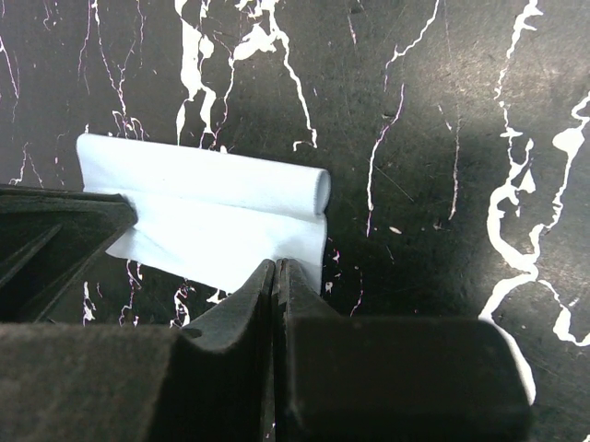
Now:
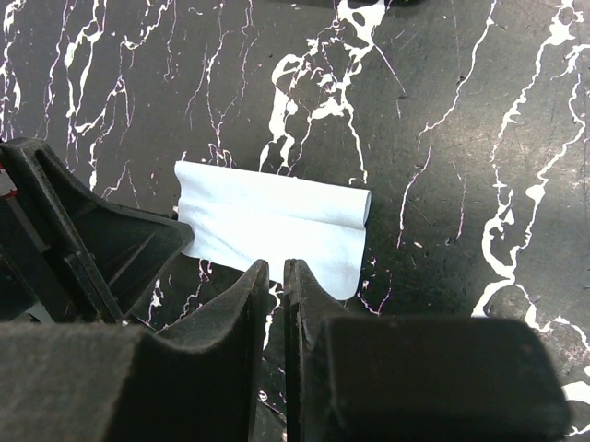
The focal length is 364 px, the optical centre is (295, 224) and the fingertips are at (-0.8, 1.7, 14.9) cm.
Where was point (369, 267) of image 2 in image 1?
[331, 264]
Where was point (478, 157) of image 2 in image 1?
[477, 92]
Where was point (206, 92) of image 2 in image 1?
[97, 39]
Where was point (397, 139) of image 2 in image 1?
[354, 77]
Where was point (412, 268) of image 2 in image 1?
[389, 263]
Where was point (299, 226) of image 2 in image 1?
[236, 216]
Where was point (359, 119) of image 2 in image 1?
[297, 53]
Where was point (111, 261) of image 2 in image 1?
out of view
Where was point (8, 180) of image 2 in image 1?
out of view
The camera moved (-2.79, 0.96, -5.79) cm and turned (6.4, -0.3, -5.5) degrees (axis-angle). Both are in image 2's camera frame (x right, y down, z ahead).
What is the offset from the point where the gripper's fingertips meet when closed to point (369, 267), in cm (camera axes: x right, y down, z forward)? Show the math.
In image 1: (331, 264)
Lens distortion: small
Corrected for the turn = (331, 264) rotated by (-6.4, 0.3, 5.5) degrees = (328, 309)
Disparity in y = 309 - 267 = 42 px
Pixels from centre = 309 - 224 = 85 px
Depth = (focal length · move down - pixels from centre · move ahead) / disparity = (364 · 0.96 - 85 · (-5.79)) / 42 = (349.44 - (-492.15)) / 42 = 841.59 / 42 = 20.0 cm
Right of the camera = (x - centre x) · depth / focal length = (369 - 295) · 20.0 / 364 = 4.1 cm
Down from the camera = (y - centre y) · depth / focal length = (267 - 224) · 20.0 / 364 = 2.4 cm
From the fingertips = (right, down, depth) - fingertips = (4.1, 2.4, 20.0) - (-0.8, 1.7, 14.9) = (4.9, 0.7, 5.1) cm
If I closed now, would that point be between the fingertips? no
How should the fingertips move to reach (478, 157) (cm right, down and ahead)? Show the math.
In image 1: (477, 92)
Lens distortion: small
Corrected for the turn = (477, 92) rotated by (-6.4, 0.3, 5.5) degrees = (483, 153)
Disparity in x = 483 - 478 = 5 px, too small to triangulate
Estimated depth ≈ 17.3 cm
Right of the camera = (x - centre x) · depth / focal length = (478 - 295) · 17.3 / 364 = 8.7 cm
Down from the camera = (y - centre y) · depth / focal length = (157 - 224) · 17.3 / 364 = -3.2 cm
From the fingertips = (right, down, depth) - fingertips = (8.7, -3.2, 17.3) - (-0.8, 1.7, 14.9) = (9.5, -4.9, 2.4) cm
If I closed now, would that point be between the fingertips? no
